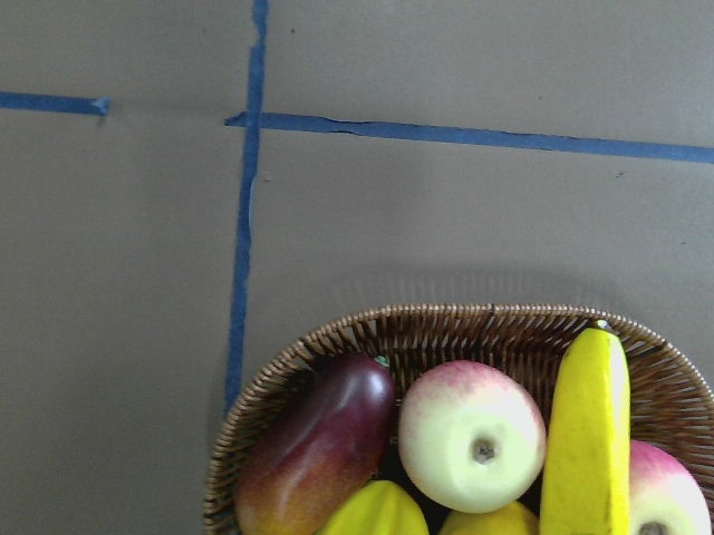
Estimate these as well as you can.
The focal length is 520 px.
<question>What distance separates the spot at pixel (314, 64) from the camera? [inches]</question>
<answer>12.9 in</answer>
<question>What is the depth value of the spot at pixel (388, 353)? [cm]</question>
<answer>32.5 cm</answer>
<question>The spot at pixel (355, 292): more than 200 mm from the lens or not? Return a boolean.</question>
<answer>True</answer>
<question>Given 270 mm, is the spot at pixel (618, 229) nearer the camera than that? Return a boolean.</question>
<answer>False</answer>
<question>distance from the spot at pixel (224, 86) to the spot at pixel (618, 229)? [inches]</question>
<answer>10.8 in</answer>
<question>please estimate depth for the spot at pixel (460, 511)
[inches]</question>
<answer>10.7 in</answer>
